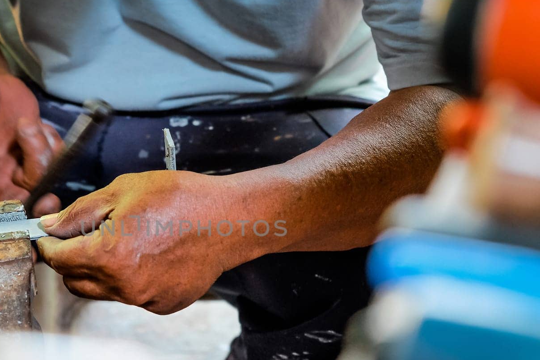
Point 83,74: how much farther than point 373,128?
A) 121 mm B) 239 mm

A

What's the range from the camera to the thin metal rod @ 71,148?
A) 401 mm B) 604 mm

B

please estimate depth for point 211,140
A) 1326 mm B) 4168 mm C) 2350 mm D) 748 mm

D

